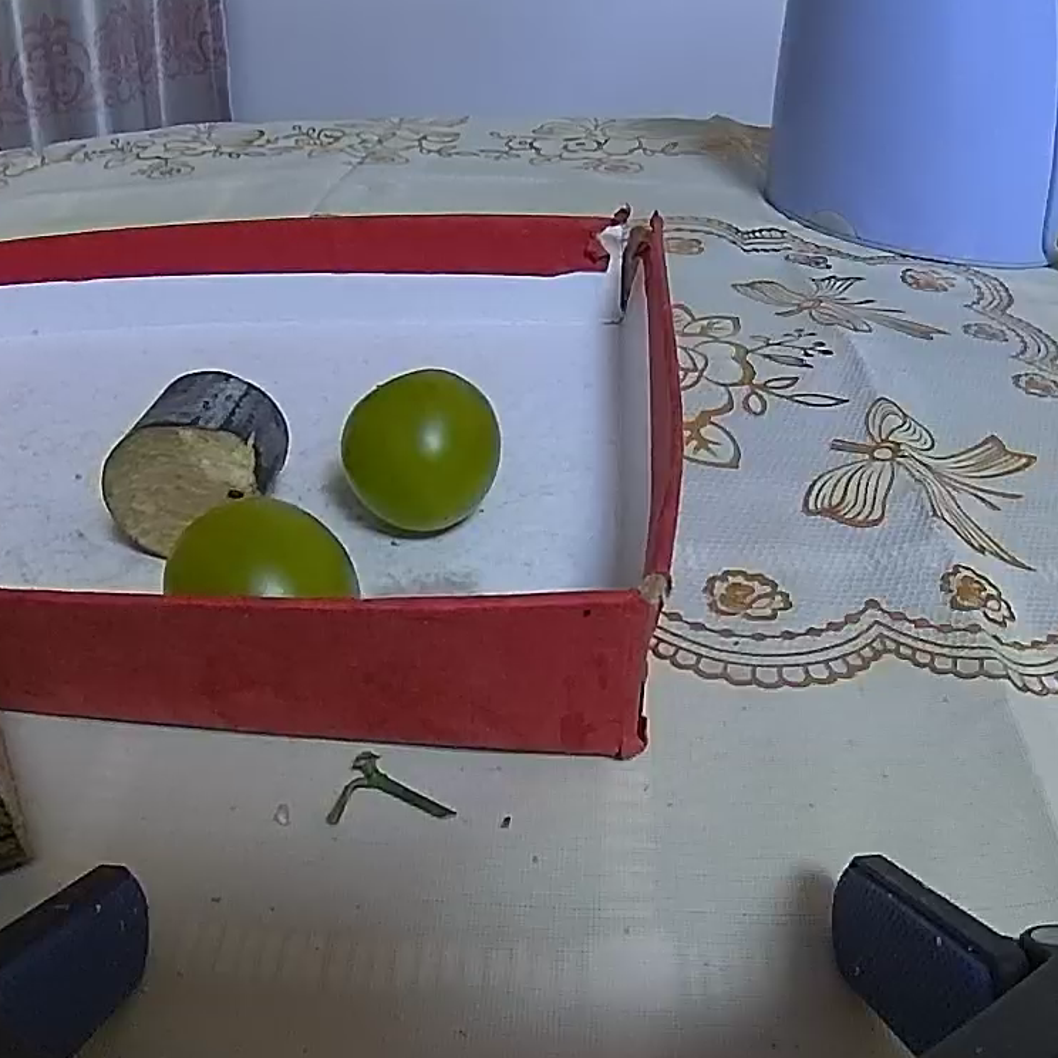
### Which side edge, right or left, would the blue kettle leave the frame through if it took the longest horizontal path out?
Left.

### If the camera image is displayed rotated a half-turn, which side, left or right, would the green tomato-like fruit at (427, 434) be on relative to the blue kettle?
Right.

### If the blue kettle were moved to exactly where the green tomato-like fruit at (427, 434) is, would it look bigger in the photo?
Yes.

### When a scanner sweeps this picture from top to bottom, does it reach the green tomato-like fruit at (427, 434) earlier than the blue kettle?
No.

